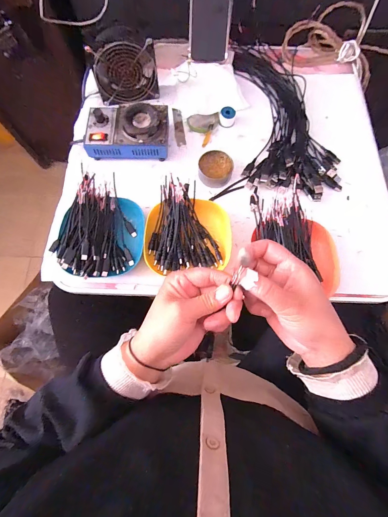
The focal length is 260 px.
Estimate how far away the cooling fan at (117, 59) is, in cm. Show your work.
Endpoints: (119, 24), (119, 104)
Actual size ≈ 15.2 cm
Size in the image = 104 - 24 = 80 px
Depth = focal length * actual size / size in the image = 260 * 15.2 / 80 = 49.4 cm
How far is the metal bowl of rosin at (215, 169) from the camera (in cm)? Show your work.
Endpoints: (215, 150), (215, 188)
Actual size ≈ 7.0 cm
Size in the image = 188 - 150 = 38 px
Depth = focal length * actual size / size in the image = 260 * 7.0 / 38 = 47.9 cm
